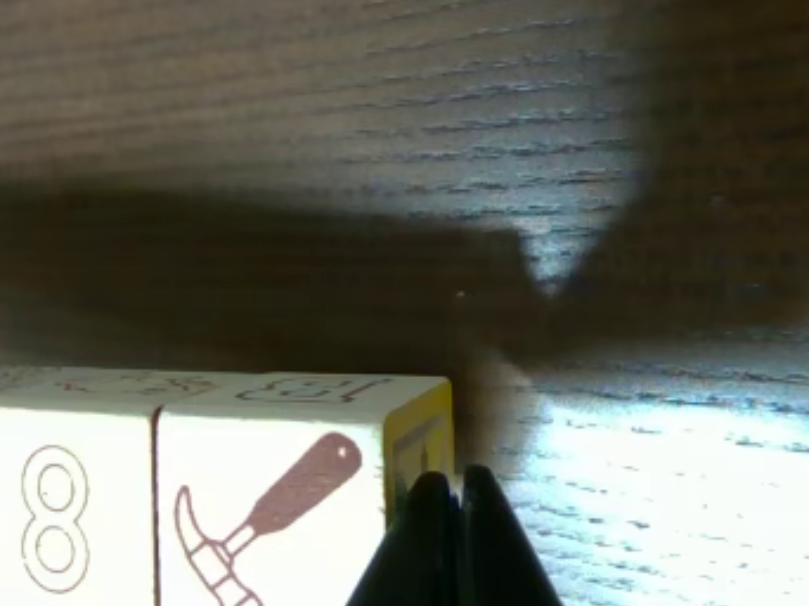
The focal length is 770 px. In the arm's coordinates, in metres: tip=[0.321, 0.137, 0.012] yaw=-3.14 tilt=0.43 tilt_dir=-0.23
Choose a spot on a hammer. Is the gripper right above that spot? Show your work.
Hammer: at (329, 465)
Spot straight below the gripper: (498, 440)
Gap right in the picture ~ -0.010 m
Gap up in the picture ~ 0.011 m (measured in the arm's xy plane; from this camera angle, the point appears below the landing spot)
Picture right, in the arm's axes = (cos(yaw), sin(yaw)) = (cos(-3.14), sin(-3.14)) = (-1.000, -0.002)
Picture up, in the arm's axes = (-sin(yaw), cos(yaw)) = (0.002, -1.000)
Move = gap right * picture right + gap up * picture up = -0.010 * (-1.000, -0.002) + 0.011 * (0.002, -1.000) = (0.010, -0.011) m
Goal = tip + move = (0.321, 0.137) + (0.010, -0.011) = (0.331, 0.126) m
Distance to move = sqrt(0.010**2 + (-0.011)**2) = 0.015 m
Lined up (within 0.02 m)? 0.015 < 0.02, so yes
